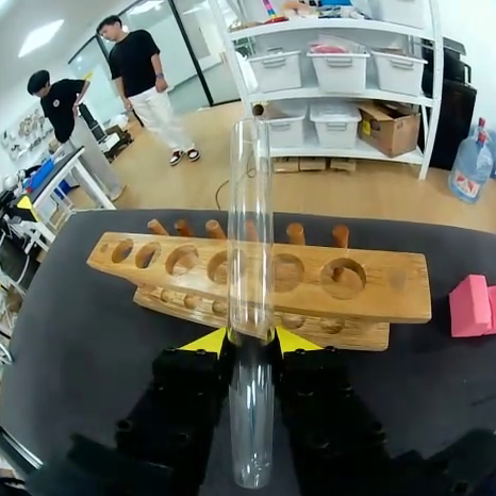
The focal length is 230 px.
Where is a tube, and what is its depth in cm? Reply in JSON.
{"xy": [251, 212], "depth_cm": 11.0}
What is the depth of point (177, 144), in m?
1.832
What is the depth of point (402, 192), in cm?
115.8
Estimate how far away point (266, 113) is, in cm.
129.1
